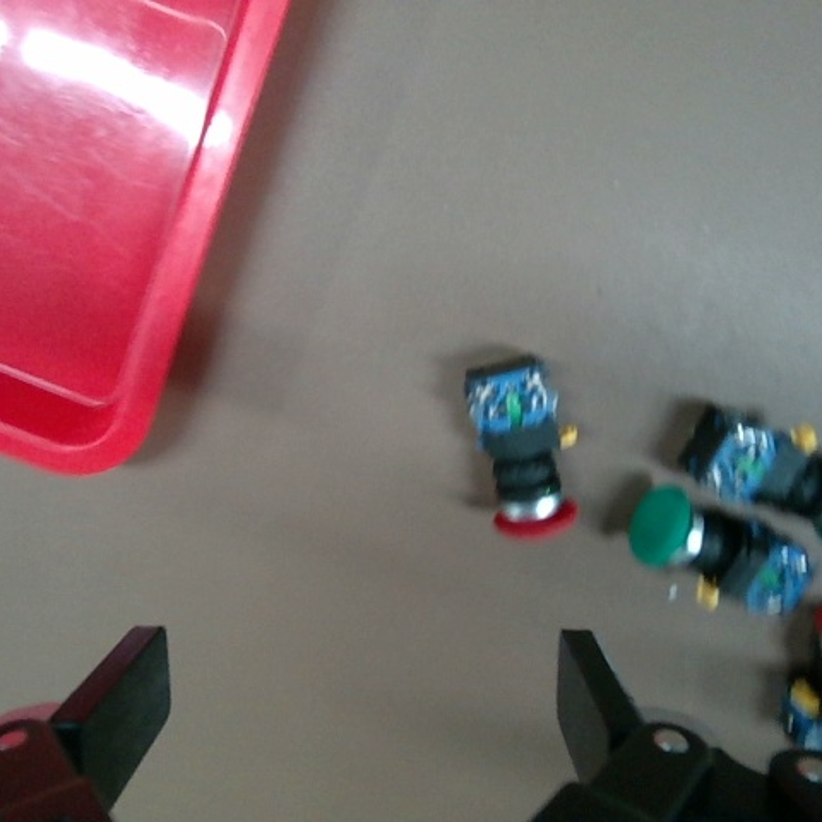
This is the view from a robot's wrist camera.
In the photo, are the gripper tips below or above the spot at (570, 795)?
above
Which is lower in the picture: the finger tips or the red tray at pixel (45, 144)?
the finger tips
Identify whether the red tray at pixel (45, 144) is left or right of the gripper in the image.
left
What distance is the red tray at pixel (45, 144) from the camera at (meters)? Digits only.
0.274
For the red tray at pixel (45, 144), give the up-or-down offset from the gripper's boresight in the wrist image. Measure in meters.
0.166 up
